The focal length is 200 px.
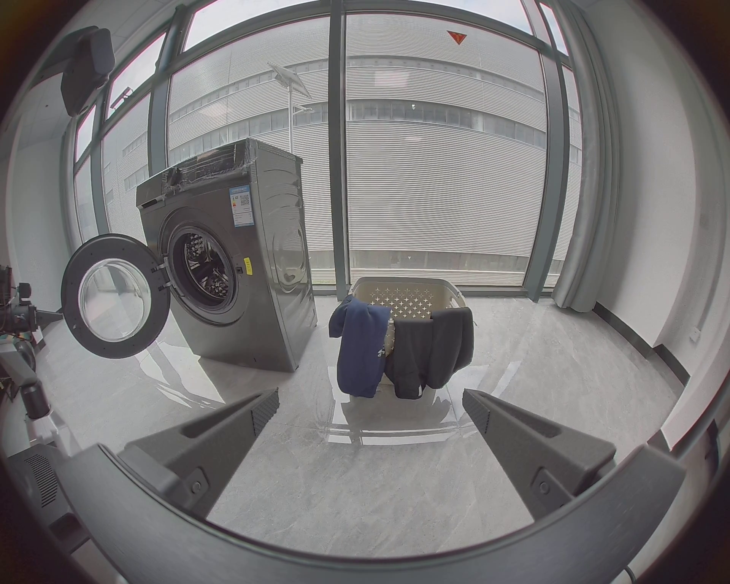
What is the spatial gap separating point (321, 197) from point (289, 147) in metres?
0.39

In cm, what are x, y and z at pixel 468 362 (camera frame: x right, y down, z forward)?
(35.5, 24.6, 61.0)

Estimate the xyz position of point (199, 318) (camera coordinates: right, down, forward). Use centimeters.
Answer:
(-69.0, 11.4, 66.5)

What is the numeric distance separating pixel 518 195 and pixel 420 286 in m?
1.12

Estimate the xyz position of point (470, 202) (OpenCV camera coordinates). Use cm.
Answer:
(69.7, -59.0, 114.9)

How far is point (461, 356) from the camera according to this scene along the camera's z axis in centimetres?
58.0

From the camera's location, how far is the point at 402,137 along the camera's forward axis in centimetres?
98.8

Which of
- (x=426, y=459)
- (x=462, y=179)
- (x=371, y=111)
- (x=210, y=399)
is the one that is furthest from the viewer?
(x=462, y=179)

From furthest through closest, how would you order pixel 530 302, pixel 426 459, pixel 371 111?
pixel 530 302 → pixel 371 111 → pixel 426 459

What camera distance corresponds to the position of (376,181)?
3.682ft

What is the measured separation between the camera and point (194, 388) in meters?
0.63

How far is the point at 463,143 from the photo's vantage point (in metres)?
0.97

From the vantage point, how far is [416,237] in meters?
1.28

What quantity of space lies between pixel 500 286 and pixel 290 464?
5.689 feet

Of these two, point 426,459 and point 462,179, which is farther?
point 462,179

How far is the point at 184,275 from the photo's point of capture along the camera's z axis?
0.62m

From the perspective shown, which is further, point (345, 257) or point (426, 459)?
point (345, 257)

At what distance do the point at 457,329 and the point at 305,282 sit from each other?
0.66 m

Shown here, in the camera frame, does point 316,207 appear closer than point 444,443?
No

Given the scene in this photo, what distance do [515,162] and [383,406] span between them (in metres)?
1.64

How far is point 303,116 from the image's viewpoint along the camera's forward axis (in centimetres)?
91.5

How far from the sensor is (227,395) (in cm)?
63.9

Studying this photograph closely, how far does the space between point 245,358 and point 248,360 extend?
0.02 meters
